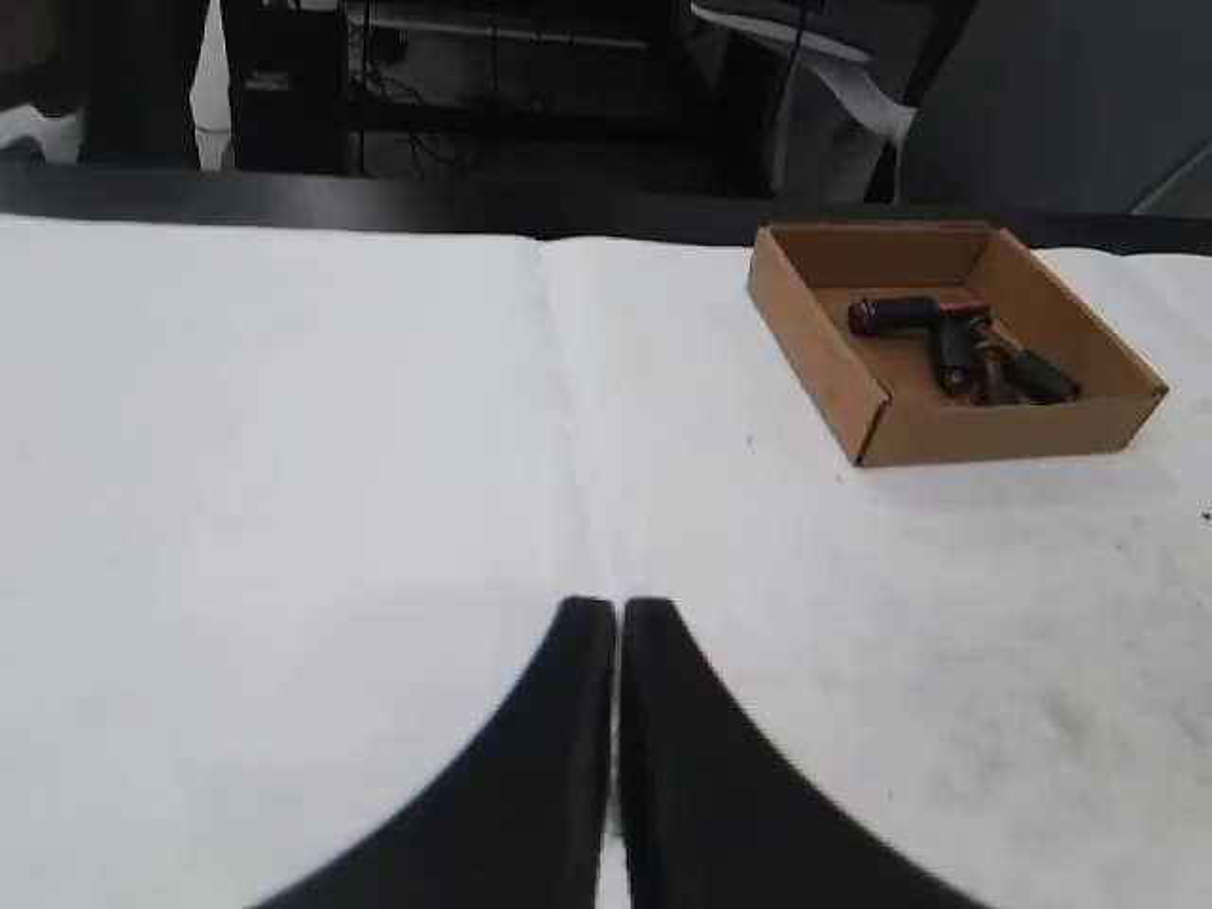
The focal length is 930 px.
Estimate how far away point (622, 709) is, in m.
0.106
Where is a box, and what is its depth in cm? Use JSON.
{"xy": [873, 389], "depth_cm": 40.6}
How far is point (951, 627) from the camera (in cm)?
36.0
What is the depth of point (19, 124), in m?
1.723
